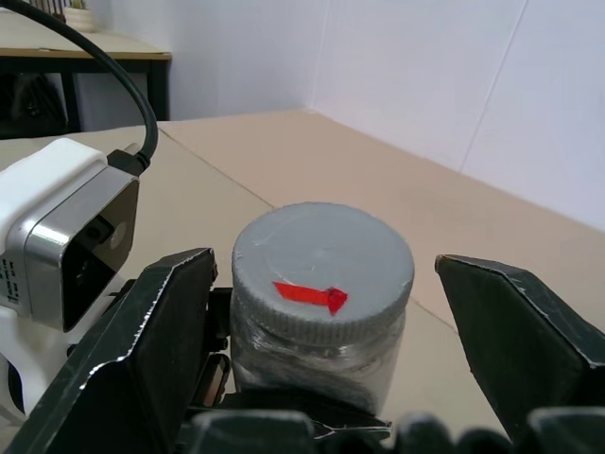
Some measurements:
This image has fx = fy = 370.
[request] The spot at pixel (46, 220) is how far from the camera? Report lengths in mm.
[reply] That's 100 millimeters.
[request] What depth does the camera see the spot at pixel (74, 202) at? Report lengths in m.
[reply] The camera is 0.109 meters from the spot at pixel (74, 202).
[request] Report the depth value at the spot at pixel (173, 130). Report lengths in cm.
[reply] Roughly 66.2 centimeters from the viewpoint.
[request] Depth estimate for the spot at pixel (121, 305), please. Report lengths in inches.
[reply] About 2.6 inches from the camera.
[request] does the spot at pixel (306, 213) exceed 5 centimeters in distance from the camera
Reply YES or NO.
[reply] YES
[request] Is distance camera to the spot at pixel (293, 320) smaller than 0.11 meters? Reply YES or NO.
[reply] YES
